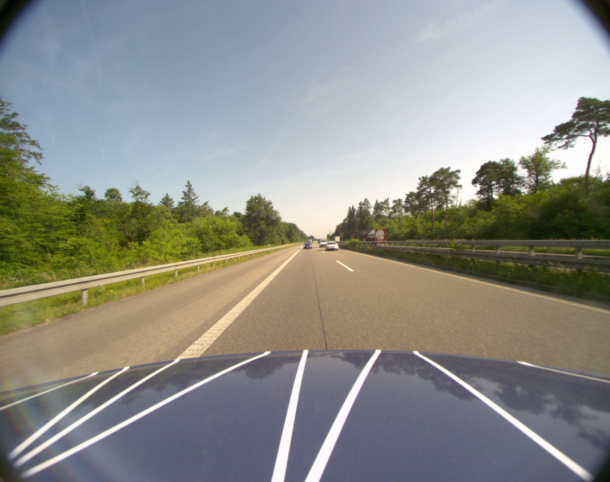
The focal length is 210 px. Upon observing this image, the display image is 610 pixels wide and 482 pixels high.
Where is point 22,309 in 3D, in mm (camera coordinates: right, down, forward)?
(-5841, 1365, 4401)

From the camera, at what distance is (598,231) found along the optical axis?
25.1 metres

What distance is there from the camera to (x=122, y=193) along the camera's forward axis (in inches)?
1998

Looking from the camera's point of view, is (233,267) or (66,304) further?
(233,267)

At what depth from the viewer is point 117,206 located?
4510 centimetres

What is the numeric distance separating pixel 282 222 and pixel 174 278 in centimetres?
6007

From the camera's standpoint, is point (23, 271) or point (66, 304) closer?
point (66, 304)

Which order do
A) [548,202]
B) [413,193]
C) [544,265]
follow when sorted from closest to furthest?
[544,265], [548,202], [413,193]

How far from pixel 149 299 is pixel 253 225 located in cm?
6064

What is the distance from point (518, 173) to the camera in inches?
2012

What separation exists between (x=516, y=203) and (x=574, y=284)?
131ft

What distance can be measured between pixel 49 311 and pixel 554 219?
4452cm

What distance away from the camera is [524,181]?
49831 mm

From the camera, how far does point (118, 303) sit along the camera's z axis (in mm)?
6258

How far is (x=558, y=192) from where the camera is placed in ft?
94.5

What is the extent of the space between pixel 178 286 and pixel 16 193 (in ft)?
71.5

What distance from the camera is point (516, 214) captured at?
34.0 metres

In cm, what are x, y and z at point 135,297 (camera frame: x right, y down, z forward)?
(-546, 174, 686)

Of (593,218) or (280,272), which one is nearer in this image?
(280,272)

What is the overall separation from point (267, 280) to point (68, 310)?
5958 mm

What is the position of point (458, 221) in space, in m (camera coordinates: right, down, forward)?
(38.00, -5.45, 53.46)

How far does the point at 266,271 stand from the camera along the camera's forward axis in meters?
12.3

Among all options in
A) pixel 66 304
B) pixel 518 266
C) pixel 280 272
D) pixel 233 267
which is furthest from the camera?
pixel 233 267
